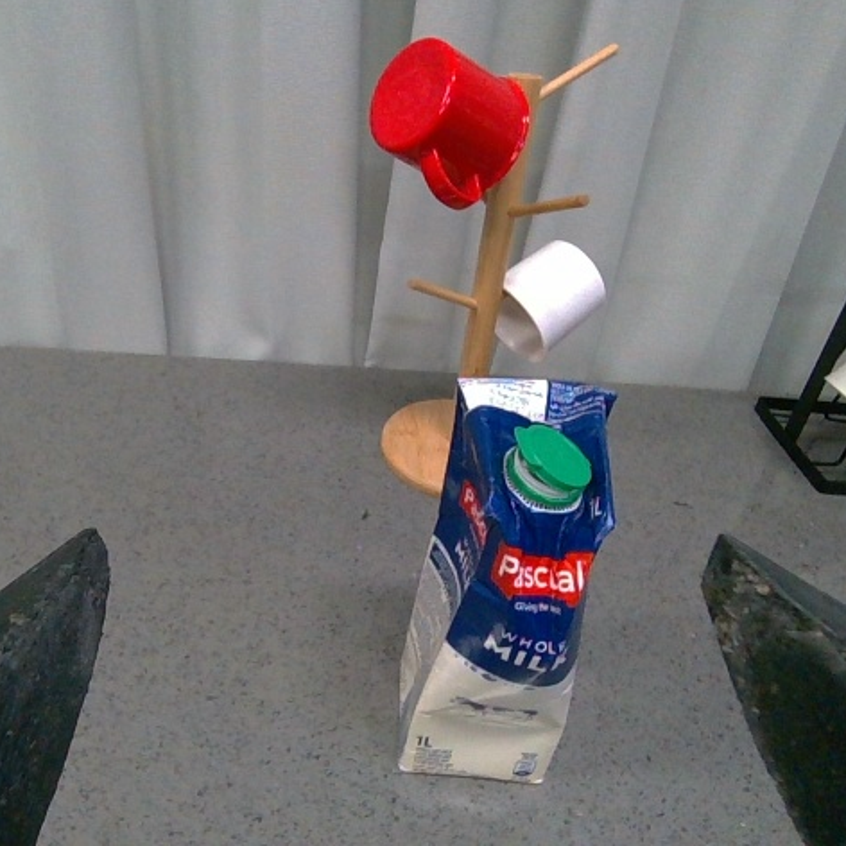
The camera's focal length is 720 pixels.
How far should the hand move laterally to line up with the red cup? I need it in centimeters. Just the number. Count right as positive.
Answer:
5.6
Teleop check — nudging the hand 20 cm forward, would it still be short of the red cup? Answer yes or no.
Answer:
Yes.
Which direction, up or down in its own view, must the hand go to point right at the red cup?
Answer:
up
